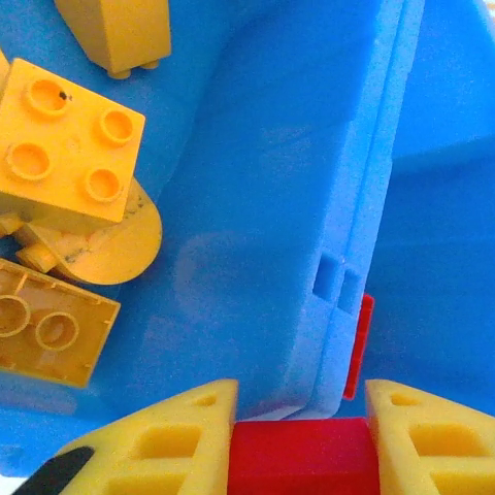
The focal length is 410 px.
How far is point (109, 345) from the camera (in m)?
0.156
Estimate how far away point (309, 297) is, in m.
0.101
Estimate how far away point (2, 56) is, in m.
0.119
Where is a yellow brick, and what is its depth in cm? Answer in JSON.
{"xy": [56, 165], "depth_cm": 11.0}
